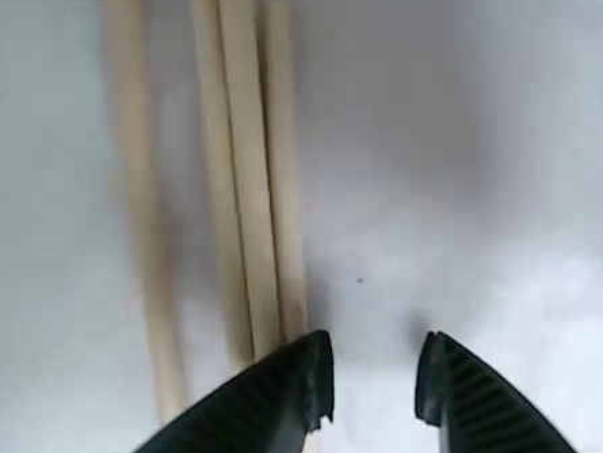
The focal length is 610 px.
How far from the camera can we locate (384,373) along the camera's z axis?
0.139m

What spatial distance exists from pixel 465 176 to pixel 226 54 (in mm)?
54

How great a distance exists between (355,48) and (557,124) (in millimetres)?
45

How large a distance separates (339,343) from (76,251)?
6.0 cm

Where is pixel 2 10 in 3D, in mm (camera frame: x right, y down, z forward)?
(-57, -41, 125)

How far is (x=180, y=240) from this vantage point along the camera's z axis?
5.32 inches

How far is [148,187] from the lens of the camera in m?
0.131

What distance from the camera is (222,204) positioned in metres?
0.130

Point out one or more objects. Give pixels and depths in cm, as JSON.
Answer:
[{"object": "table", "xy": [495, 133], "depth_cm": 12.5}]

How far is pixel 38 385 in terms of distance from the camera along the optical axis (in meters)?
0.143

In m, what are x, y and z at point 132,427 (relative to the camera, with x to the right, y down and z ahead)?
(-0.039, 0.047, 0.145)

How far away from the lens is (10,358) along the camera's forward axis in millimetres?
142

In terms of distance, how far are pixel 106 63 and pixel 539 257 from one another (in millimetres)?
99

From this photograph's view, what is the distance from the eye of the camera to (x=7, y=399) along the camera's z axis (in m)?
0.144

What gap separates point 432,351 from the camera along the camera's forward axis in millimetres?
121
